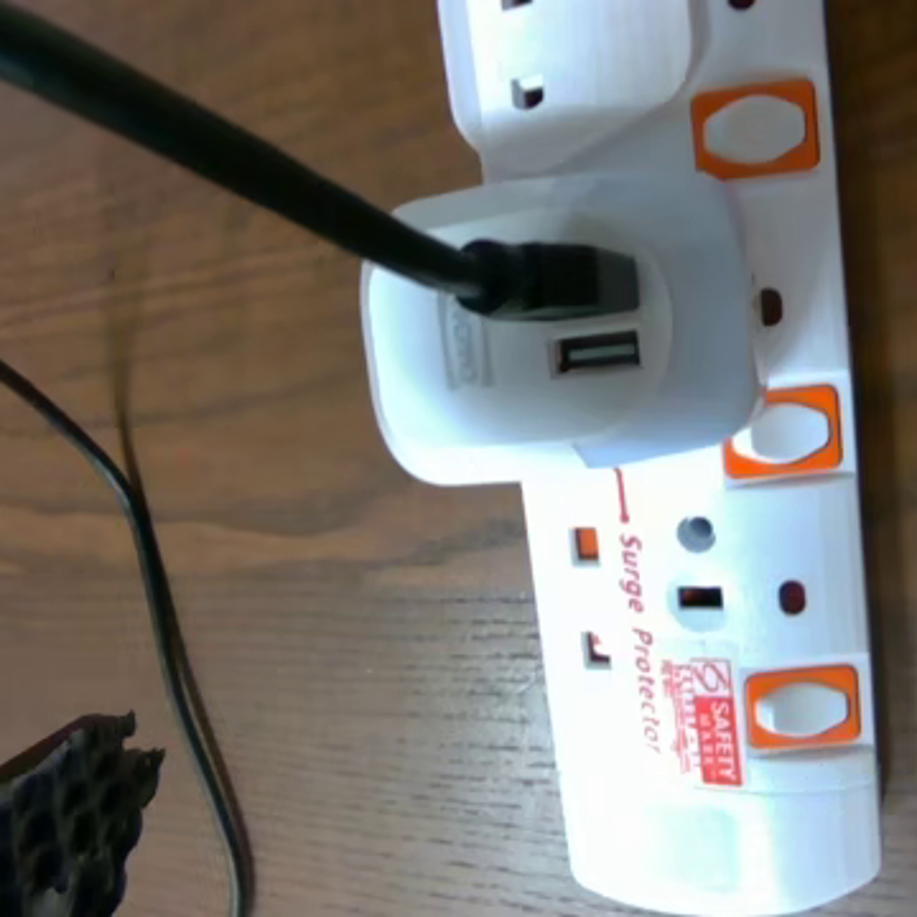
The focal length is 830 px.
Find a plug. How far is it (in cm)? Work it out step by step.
Location: (604, 385)
Endpoints: (369, 351), (749, 297)
Size in the image = sqrt((749 - 369)^2 + (351 - 297)^2) = 384 px
Physical size ≈ 6.4 cm
Depth = focal length * physical size / size in the image = 830 * 6.4 / 384 = 13.8 cm
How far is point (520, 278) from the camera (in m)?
0.093
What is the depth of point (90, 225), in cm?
23.8
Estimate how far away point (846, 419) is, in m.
0.153
